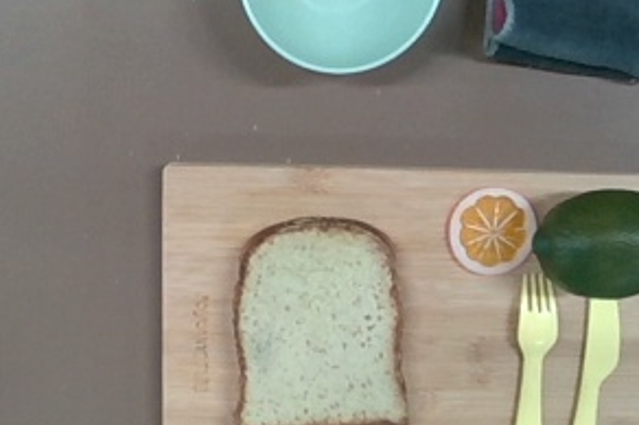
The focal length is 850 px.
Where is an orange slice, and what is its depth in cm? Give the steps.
Position in the image: (491, 224)
Opposite edges: (491, 189), (491, 274)
Span in the image = 274 - 189 = 85 px
Actual span ≈ 5.6 cm
Distance = focal length · actual span / span in the image = 850 · 5.6 / 85 = 56.0 cm
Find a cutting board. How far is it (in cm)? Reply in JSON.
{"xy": [462, 316], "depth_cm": 56.1}
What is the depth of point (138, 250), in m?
0.577
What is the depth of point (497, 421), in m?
0.573
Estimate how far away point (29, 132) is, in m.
0.566
